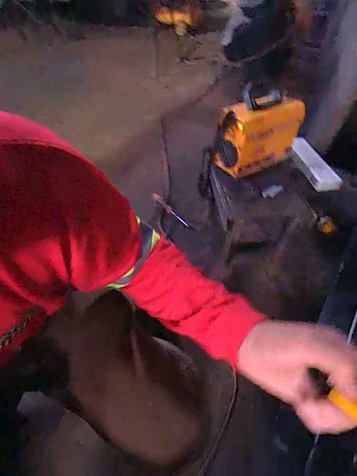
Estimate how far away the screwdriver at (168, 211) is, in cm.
120.0
